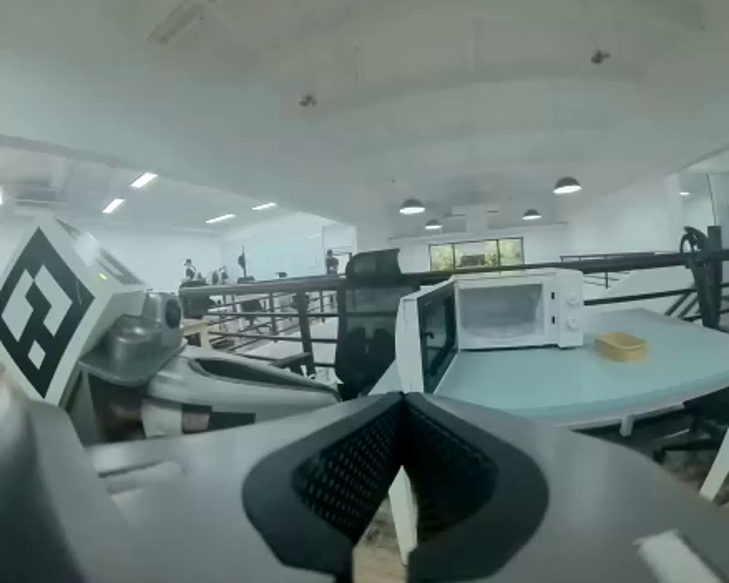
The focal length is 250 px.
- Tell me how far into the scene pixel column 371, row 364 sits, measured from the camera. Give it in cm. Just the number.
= 126.2
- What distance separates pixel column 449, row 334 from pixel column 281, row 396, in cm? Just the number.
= 65.6
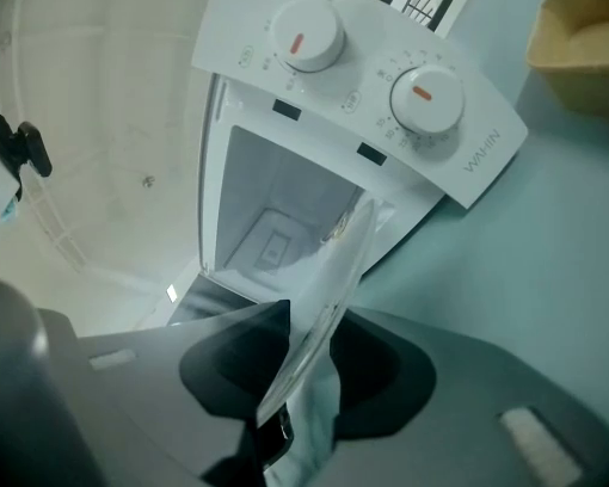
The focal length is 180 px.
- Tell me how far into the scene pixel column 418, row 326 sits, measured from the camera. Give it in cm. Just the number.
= 14.3
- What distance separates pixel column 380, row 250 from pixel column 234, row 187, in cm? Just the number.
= 20.2
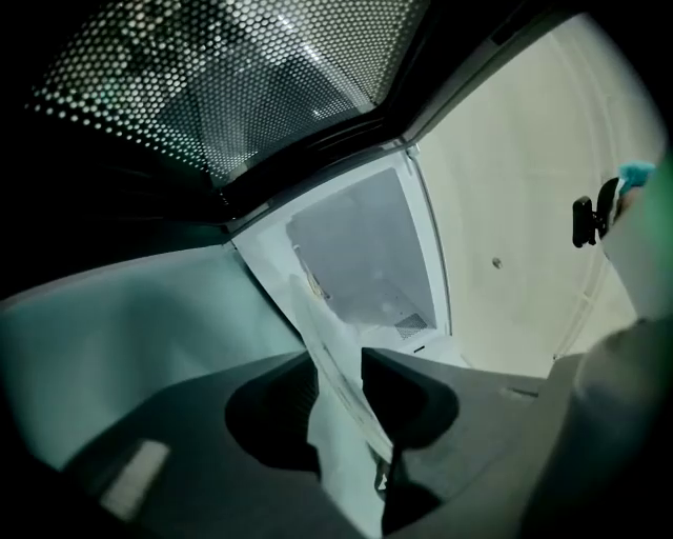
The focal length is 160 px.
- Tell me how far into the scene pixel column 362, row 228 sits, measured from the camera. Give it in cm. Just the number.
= 43.9
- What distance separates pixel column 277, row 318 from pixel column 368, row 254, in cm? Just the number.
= 32.6
